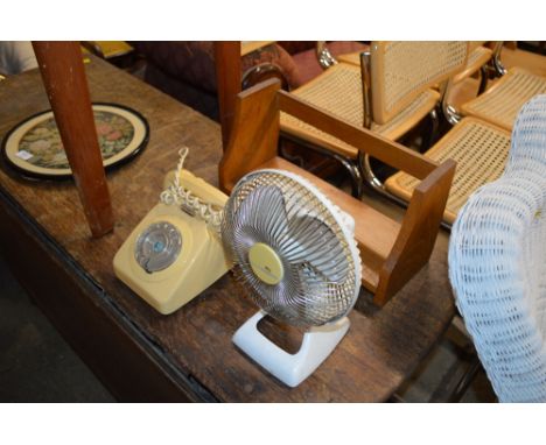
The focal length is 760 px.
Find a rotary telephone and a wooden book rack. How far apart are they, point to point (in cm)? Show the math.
Rotary telephone: at (175, 244), depth ≈ 130.9 cm
Wooden book rack: at (371, 226), depth ≈ 141.5 cm
Difference in the image plane ≈ 35.1 cm
Depth difference = 141.5 − 130.9 = 10.6 cm
Total distance = √(difference in the image plane² + depth difference²) = √(35.1² + 10.6²) = 36.7 cm
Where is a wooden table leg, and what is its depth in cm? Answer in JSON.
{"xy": [77, 128], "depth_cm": 128.8}
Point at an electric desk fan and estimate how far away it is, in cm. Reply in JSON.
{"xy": [292, 267], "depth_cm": 108.4}
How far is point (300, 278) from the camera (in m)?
1.090
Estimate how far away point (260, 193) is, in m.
1.092
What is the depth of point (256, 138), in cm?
150.8
